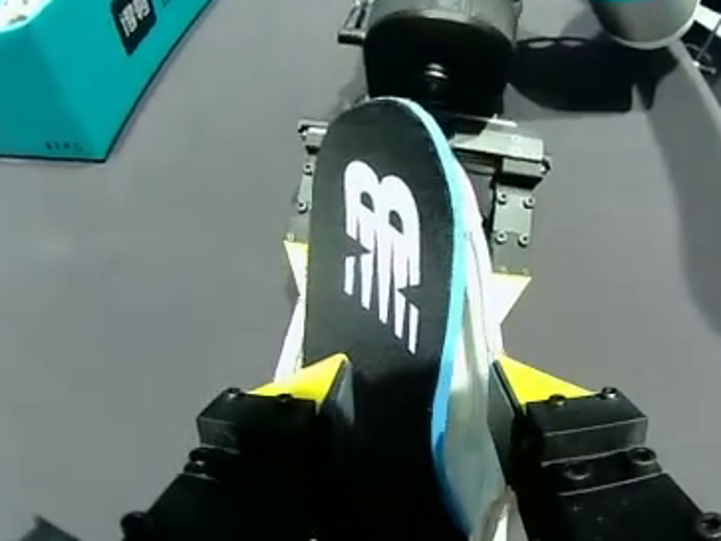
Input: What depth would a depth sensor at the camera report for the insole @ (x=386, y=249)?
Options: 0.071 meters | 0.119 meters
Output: 0.119 meters
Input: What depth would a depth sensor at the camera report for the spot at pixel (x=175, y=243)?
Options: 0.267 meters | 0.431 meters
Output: 0.267 meters
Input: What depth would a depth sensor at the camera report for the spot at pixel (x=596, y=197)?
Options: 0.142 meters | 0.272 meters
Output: 0.272 meters
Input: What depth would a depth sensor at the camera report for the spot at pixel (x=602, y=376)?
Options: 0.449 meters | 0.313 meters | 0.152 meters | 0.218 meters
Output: 0.218 meters
